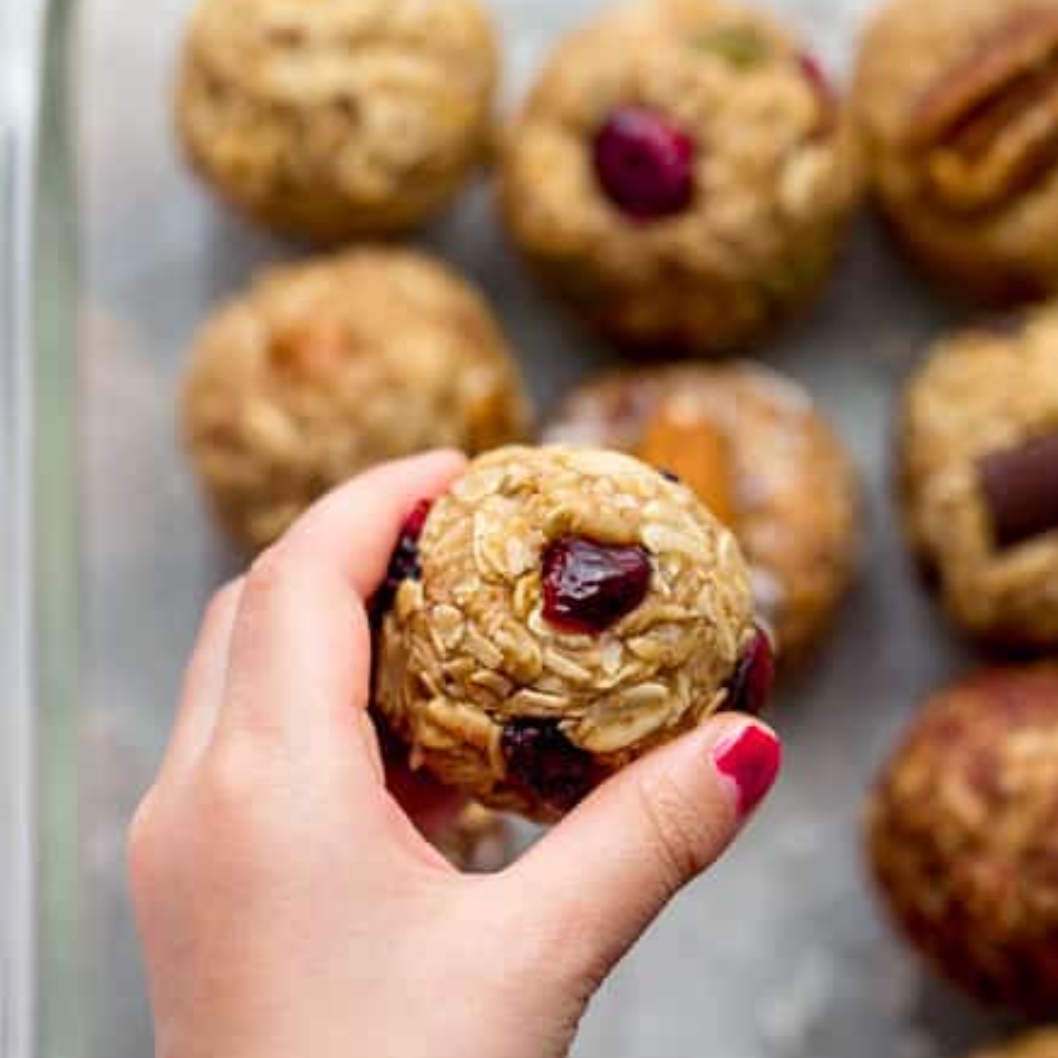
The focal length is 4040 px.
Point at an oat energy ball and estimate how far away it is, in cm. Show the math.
Location: (558, 623)
Endpoints: (378, 705), (737, 545)
Size in the image = √((737 - 378)² + (705 - 545)²) = 393 px
True size ≈ 3.6 cm
Distance from the camera = focal length × true size / size in the image = 4040 × 3.6 / 393 = 37.0 cm
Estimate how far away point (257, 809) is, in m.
0.368
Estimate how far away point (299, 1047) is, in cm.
36.3
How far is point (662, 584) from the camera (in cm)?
36.8
